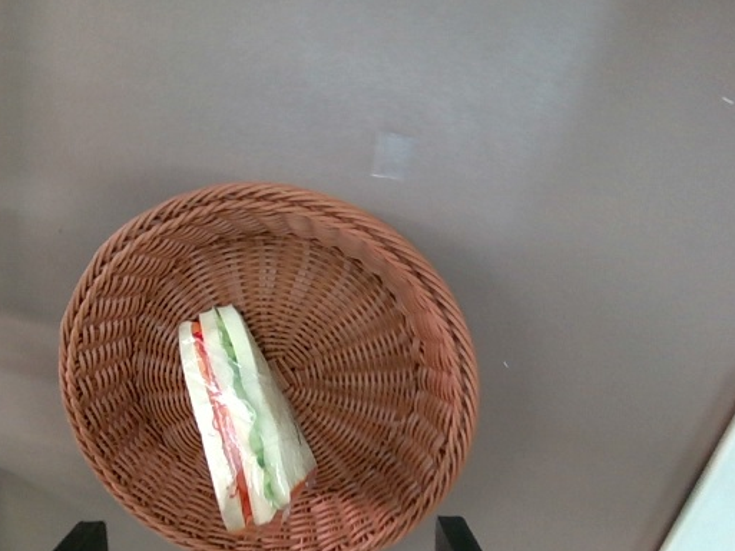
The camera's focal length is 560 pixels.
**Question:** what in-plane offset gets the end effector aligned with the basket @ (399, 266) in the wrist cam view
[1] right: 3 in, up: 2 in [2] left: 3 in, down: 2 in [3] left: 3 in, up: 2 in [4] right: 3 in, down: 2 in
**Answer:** [1]

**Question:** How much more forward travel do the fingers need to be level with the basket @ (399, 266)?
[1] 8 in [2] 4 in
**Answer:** [1]

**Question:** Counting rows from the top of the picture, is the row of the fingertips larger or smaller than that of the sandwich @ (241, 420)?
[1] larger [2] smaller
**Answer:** [1]

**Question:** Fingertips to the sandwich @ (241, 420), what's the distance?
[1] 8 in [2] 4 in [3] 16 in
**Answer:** [1]

